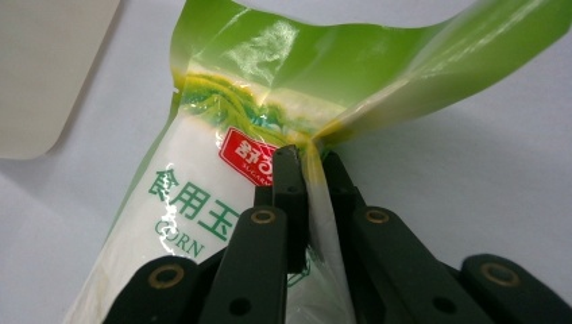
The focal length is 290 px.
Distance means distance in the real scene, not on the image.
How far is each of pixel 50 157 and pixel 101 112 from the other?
0.046m

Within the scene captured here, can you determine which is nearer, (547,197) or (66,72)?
(547,197)

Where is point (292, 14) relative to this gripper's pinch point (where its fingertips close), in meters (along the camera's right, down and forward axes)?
(-0.006, -0.075, 0.019)

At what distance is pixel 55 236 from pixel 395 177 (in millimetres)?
185

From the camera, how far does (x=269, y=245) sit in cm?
6.4

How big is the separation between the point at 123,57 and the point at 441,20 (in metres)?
0.170

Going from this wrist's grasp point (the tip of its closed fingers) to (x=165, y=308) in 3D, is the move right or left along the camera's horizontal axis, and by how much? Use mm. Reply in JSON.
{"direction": "left", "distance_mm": 30}

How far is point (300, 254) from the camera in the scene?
0.082 metres

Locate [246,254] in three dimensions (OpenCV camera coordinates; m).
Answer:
(-0.008, 0.019, 0.061)

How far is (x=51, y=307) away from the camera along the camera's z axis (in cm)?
15.6

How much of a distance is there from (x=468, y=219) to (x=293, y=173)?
0.065 metres

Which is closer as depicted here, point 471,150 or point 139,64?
point 471,150

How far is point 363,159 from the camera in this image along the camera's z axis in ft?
0.384

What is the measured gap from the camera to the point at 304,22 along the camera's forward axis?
121mm

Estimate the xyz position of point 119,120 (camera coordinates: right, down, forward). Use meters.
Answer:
(-0.094, -0.024, 0.166)

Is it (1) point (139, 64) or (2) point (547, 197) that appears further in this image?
(1) point (139, 64)

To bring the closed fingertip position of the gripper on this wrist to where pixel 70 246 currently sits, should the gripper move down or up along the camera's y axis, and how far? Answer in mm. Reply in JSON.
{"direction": "down", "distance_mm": 38}

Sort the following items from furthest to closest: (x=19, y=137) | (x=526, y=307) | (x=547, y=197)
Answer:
(x=19, y=137), (x=547, y=197), (x=526, y=307)

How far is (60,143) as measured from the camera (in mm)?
180

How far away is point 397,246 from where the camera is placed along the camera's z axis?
0.206ft

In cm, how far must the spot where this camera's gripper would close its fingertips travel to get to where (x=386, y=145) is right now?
3.5

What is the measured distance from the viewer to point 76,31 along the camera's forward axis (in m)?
0.159

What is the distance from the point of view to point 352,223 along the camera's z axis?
0.072 m

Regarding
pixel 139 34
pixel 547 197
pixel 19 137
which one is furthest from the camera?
pixel 139 34

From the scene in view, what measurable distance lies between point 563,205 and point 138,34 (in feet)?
0.708

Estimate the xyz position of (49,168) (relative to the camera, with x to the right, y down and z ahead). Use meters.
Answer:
(-0.145, 0.003, 0.179)
